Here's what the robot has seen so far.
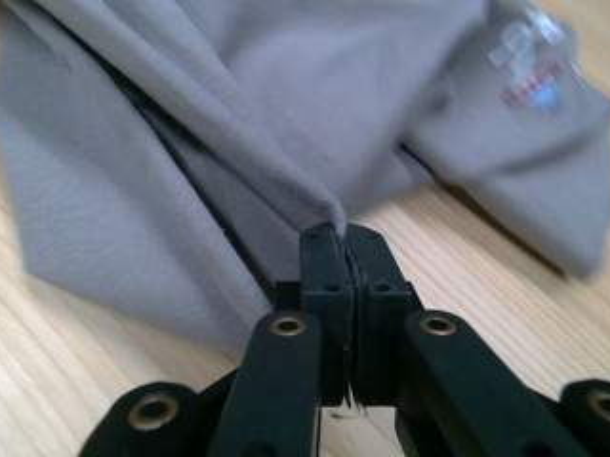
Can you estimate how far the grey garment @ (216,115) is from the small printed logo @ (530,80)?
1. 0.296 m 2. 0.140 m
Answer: 2
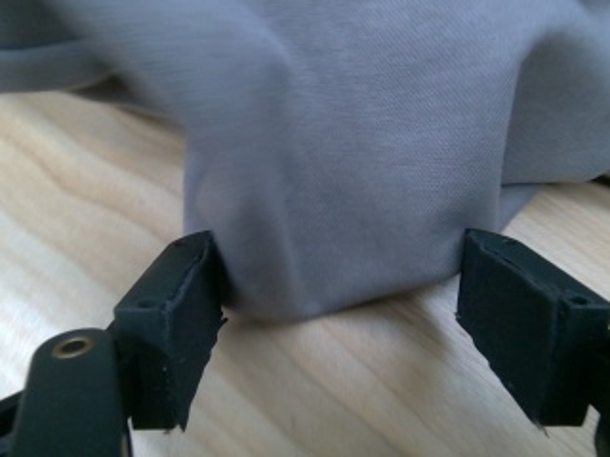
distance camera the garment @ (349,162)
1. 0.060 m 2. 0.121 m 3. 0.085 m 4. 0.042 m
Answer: 3
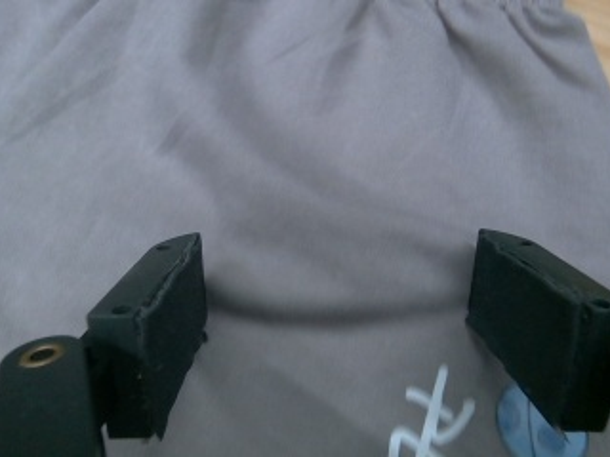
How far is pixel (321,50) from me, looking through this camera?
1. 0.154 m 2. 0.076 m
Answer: 1
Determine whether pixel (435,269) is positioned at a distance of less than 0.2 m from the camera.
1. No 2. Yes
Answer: 2
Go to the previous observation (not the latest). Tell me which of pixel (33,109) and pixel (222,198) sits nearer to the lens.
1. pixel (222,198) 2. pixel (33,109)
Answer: 1
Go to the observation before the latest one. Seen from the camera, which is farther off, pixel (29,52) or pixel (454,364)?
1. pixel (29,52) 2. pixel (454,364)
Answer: 2
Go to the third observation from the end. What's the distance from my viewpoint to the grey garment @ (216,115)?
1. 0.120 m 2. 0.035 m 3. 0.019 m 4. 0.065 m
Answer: 1
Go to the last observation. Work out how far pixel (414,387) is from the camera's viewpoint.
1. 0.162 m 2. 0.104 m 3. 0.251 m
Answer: 2
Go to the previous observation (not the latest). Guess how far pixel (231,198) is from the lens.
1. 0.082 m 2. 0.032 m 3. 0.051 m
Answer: 1
